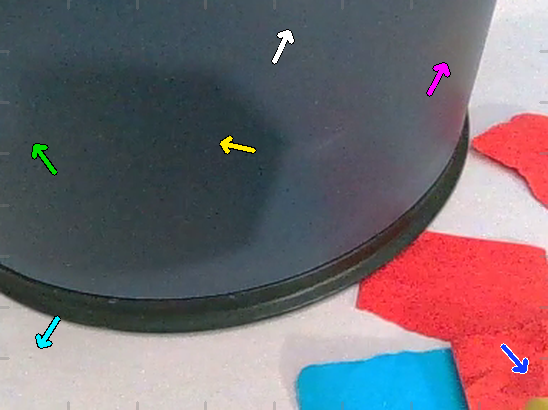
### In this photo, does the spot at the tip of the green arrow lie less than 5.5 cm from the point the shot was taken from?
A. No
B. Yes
A.

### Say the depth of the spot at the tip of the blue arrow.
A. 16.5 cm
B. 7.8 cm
A.

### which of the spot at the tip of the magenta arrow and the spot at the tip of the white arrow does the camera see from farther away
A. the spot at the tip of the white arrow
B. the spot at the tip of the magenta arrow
B.

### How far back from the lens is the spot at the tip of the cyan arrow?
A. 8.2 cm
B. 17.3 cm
B.

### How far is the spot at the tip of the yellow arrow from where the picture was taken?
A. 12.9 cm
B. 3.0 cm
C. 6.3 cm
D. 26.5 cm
A.

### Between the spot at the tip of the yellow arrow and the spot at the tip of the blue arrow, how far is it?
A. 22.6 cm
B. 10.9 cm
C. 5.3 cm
B.

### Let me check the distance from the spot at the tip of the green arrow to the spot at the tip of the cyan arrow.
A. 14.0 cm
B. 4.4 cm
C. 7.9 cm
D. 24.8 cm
C.

